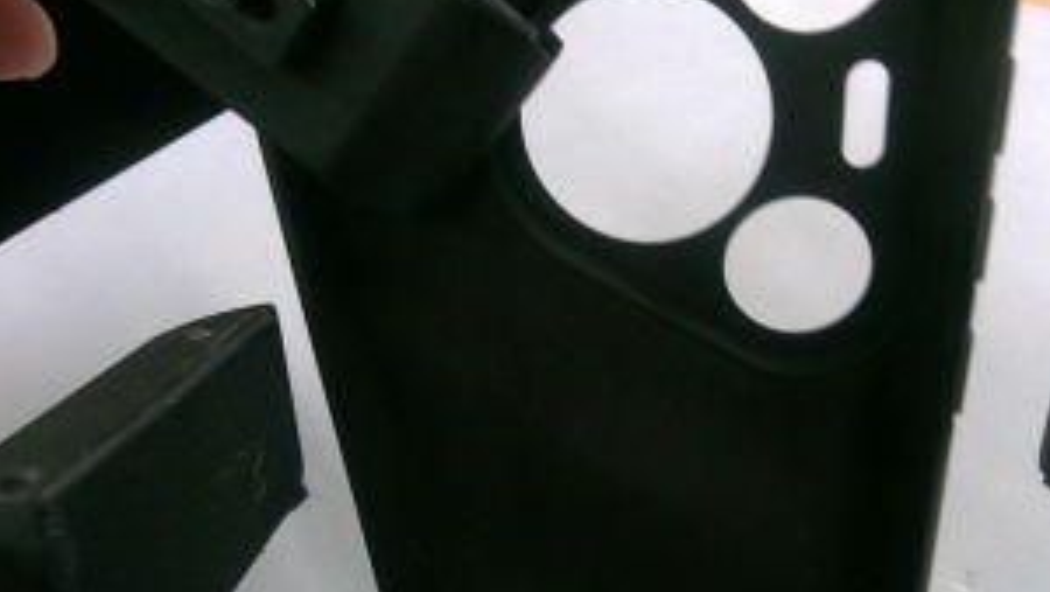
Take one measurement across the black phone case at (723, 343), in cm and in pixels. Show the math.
Actual size: about 6.9 cm
Edges: (316, 343), (967, 343)
Apparent size = 967 - 316 = 651 px
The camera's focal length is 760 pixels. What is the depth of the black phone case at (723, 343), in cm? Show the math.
Distance = focal length * actual size / apparent size = 760 * 6.9 / 651 = 8.1 cm
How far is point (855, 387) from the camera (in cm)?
8.0
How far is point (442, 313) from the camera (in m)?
0.082
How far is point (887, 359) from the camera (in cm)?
7.7
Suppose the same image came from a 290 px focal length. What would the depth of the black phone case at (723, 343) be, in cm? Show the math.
Distance = focal length * actual size / apparent size = 290 * 6.9 / 651 = 3.1 cm
